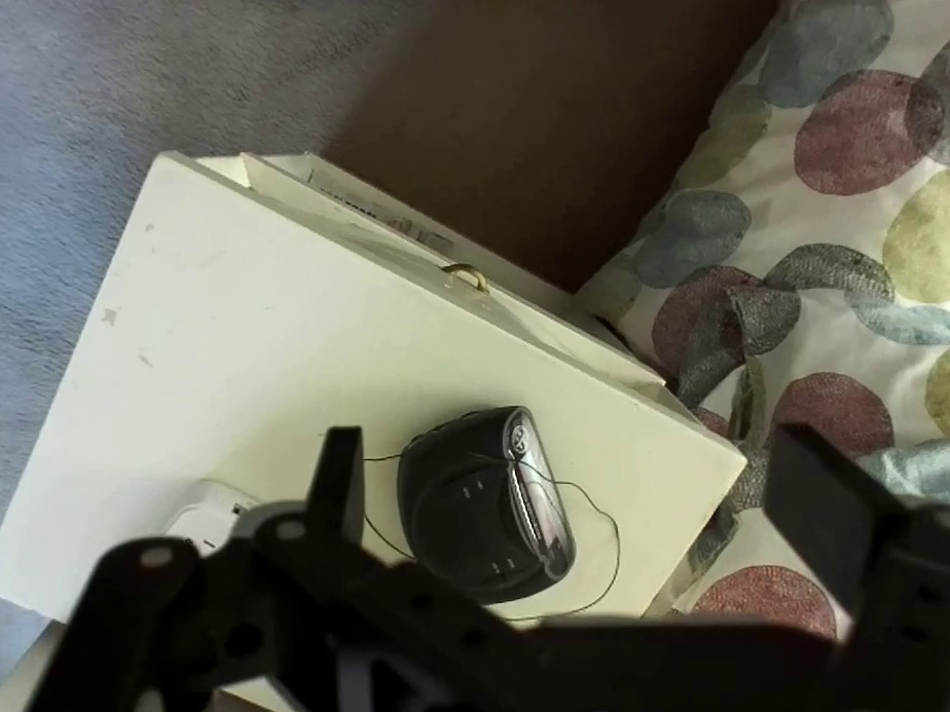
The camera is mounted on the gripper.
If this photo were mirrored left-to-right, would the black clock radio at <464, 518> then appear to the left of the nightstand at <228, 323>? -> yes
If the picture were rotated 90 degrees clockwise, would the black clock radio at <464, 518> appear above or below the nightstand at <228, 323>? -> below
